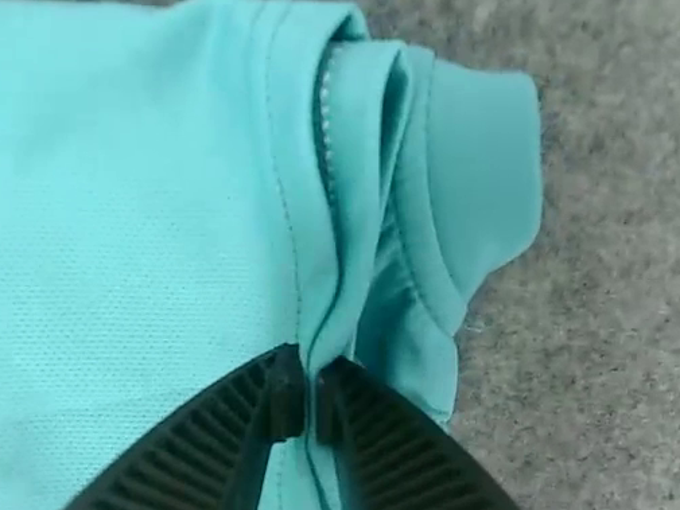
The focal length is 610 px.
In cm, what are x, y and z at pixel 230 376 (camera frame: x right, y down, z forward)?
(-2.1, 2.3, 11.7)

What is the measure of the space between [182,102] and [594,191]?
4.04 inches

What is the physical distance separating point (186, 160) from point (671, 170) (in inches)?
4.70

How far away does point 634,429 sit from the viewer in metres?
0.165

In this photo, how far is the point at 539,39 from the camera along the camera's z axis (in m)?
0.149

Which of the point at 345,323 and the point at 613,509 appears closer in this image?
the point at 345,323

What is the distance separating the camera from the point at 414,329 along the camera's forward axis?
13.2 centimetres

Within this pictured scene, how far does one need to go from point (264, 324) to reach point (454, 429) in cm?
6.6

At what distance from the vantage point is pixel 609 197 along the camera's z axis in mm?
155

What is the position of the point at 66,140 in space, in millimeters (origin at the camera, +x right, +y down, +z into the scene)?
(-56, -23, 126)

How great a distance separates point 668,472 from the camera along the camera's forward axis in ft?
0.551

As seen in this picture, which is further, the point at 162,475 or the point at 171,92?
the point at 171,92

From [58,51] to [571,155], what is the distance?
12.0 centimetres

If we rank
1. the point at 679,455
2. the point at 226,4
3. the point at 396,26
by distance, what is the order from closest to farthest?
the point at 226,4, the point at 396,26, the point at 679,455

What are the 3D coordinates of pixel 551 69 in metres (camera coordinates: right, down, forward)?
(0.052, -0.046, 0.150)

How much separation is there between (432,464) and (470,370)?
0.070m

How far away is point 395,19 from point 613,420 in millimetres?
120

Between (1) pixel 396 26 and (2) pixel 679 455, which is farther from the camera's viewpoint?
(2) pixel 679 455

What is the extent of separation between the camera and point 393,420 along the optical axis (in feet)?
0.350

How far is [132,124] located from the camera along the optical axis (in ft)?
0.412

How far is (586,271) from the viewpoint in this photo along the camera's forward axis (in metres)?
0.158

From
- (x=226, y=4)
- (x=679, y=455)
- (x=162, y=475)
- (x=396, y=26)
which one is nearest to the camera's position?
(x=162, y=475)

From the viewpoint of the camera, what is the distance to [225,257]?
0.129 metres
